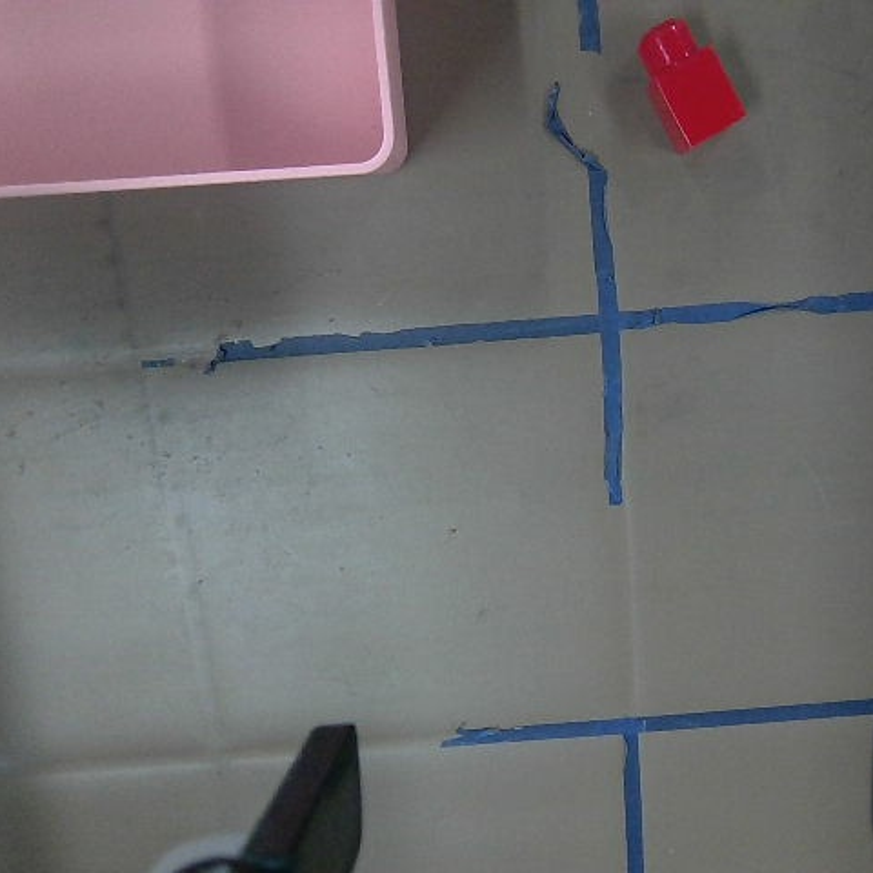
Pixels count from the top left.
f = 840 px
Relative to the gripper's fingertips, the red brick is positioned fifty-two millimetres to the right, one hundred ninety-eight millimetres up and two hundred fifty-five millimetres forward.
